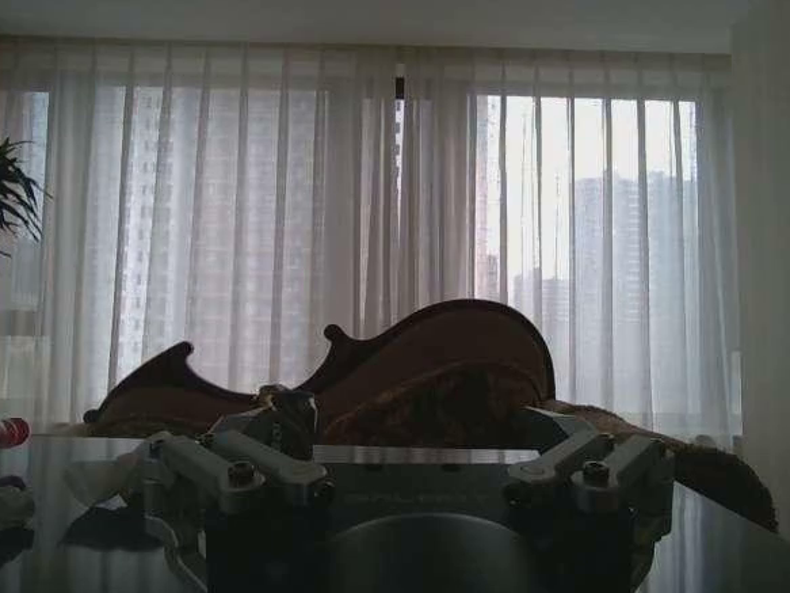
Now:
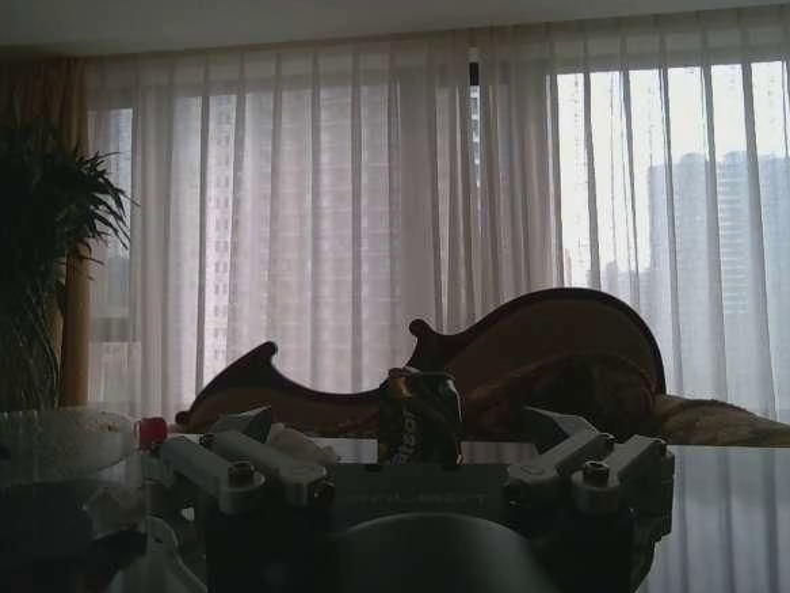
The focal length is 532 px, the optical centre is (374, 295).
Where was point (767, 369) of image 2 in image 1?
[647, 377]
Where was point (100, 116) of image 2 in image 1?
[13, 98]
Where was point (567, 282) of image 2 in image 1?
[476, 293]
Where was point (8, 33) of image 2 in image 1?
out of view
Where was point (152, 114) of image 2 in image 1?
[71, 101]
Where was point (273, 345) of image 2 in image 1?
[188, 345]
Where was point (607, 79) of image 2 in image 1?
[521, 104]
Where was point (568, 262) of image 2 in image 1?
[479, 273]
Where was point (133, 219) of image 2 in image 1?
[46, 209]
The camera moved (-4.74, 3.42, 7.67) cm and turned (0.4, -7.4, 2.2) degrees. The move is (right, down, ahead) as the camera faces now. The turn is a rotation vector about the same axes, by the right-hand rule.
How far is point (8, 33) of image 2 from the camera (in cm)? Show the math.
Match in image 1: out of view, so can't triangulate
Depth by eye ≈ 223.4 cm
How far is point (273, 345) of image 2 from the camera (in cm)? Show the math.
Match in image 1: (188, 345)
Lens distortion: small
Without the rotation = (188, 345) rotated by (-0.4, 7.4, -2.2) degrees = (264, 352)
Disparity in x = 264 - 273 = -9 px, too small to triangulate
Depth by eye ≈ 187.7 cm
